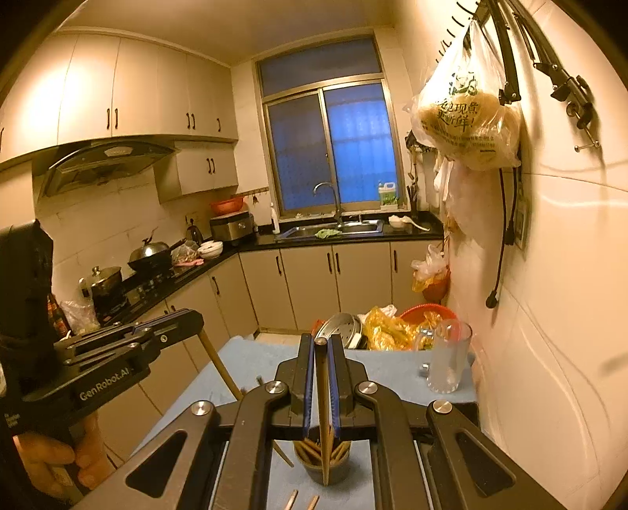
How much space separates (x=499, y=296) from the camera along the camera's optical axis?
0.535 meters

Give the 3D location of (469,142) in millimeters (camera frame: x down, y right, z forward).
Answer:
(-261, 293, 345)

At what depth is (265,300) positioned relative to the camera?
6.040 ft

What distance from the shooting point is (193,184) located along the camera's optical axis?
1.529 m

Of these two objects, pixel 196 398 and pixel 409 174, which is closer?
pixel 196 398

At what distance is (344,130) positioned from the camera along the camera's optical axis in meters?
1.778

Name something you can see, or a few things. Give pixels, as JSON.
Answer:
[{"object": "glass mug", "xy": [449, 359]}]

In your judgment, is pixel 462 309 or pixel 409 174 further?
pixel 409 174

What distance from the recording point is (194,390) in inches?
20.52

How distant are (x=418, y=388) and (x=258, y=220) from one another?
2.030 meters

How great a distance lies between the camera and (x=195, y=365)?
1257 millimetres

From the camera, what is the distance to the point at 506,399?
406 mm

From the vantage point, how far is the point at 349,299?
163.2 cm

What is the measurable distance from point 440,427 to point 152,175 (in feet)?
6.777

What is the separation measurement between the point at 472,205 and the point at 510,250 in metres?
0.151

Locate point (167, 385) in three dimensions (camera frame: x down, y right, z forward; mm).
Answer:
(591, -815, 1027)

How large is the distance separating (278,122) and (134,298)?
1.852 metres

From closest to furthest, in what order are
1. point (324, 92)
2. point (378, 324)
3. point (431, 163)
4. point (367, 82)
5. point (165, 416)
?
1. point (165, 416)
2. point (378, 324)
3. point (431, 163)
4. point (367, 82)
5. point (324, 92)
